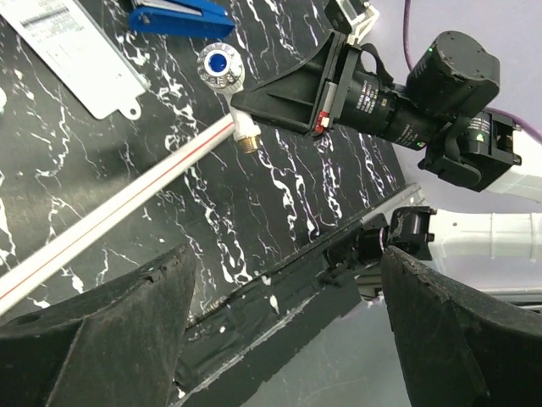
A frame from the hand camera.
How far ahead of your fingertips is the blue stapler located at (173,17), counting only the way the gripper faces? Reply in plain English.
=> Along the gripper's pointing direction, the blue stapler located at (173,17) lies ahead of the fingertips by 39.6 cm.
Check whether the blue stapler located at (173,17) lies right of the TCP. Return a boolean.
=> false
